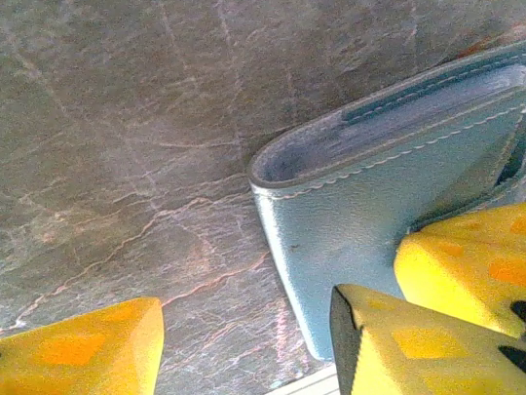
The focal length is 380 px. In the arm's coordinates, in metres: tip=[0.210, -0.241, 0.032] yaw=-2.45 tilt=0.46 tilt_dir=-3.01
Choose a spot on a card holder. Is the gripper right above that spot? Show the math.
Card holder: at (424, 148)
Going straight down, the gripper lands at: (216, 241)
Error right in the image ≈ 0.045 m
Error up in the image ≈ 0.033 m
Image right, in the arm's axes = (cos(yaw), sin(yaw)) = (cos(-2.45), sin(-2.45)) = (-0.770, -0.638)
Image up, in the arm's axes = (-sin(yaw), cos(yaw)) = (0.638, -0.770)
Move = error right · image right + error up · image up = 0.045 · (-0.770, -0.638) + 0.033 · (0.638, -0.770) = (-0.014, -0.054) m
Target = tip + move = (0.210, -0.241) + (-0.014, -0.054) = (0.196, -0.295) m
Distance to move = √((-0.014)² + (-0.054)²) = 0.056 m
Lined up (within 0.02 m)? 0.056 ≥ 0.02, so no
